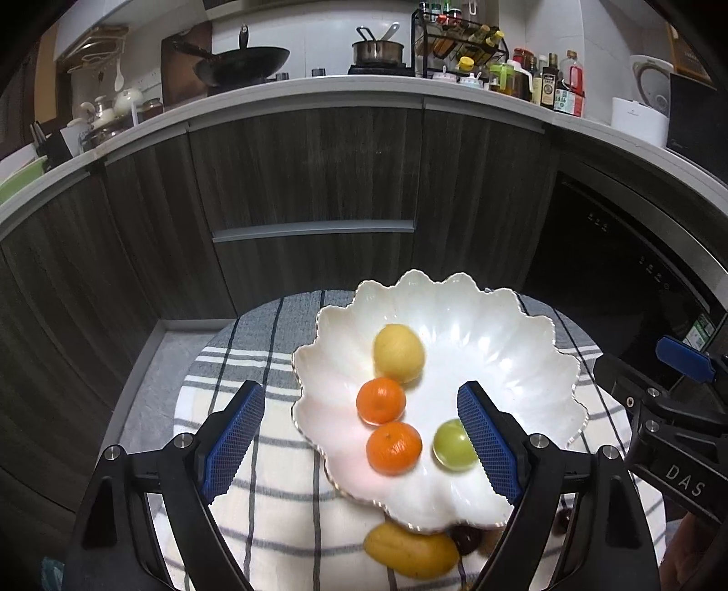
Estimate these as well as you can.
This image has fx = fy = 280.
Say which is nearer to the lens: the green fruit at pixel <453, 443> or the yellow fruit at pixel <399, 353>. the green fruit
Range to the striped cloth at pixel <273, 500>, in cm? 19.8 cm
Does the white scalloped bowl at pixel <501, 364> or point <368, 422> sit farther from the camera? the white scalloped bowl at pixel <501, 364>
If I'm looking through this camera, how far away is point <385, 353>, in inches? 10.4 in
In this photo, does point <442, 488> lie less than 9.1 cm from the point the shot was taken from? no
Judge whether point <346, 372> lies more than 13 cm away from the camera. yes
